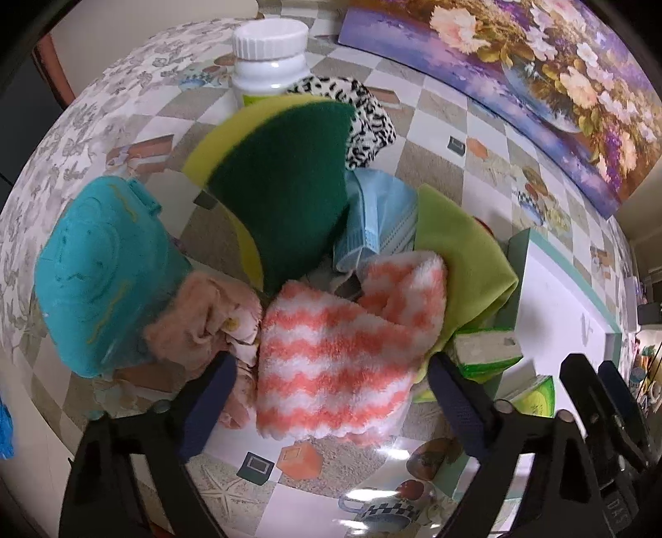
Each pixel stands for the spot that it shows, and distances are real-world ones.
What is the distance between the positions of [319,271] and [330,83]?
0.387ft

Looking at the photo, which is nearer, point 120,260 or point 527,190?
point 120,260

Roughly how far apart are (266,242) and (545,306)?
258 millimetres

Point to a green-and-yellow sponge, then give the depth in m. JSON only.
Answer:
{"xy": [281, 199], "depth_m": 0.100}

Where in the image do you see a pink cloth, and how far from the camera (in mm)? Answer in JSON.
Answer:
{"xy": [203, 319], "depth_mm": 102}

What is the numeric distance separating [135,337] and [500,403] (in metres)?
0.144

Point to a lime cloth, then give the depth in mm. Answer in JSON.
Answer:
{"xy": [459, 257], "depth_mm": 115}

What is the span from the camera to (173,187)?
16.8 centimetres

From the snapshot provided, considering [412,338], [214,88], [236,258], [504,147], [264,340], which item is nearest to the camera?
[412,338]

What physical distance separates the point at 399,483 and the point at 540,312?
20.0 centimetres

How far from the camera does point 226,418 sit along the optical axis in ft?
0.412

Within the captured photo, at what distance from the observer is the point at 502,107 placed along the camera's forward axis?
0.238 m

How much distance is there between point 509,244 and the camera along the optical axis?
0.192 m

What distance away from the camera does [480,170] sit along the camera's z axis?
0.212 meters

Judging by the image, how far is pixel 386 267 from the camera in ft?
0.444

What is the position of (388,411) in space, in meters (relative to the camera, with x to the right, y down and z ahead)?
(0.028, 0.059, 0.106)

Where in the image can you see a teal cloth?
(99,273)

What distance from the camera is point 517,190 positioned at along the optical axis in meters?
0.216

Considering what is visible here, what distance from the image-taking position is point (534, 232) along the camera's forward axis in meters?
0.169

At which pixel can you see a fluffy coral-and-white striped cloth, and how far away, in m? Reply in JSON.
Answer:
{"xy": [339, 352], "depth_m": 0.119}

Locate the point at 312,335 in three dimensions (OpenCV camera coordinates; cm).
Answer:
(-0.9, 2.6, 12.8)

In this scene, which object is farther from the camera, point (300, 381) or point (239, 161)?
point (300, 381)

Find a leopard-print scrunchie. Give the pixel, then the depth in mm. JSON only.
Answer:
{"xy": [364, 120], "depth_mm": 130}
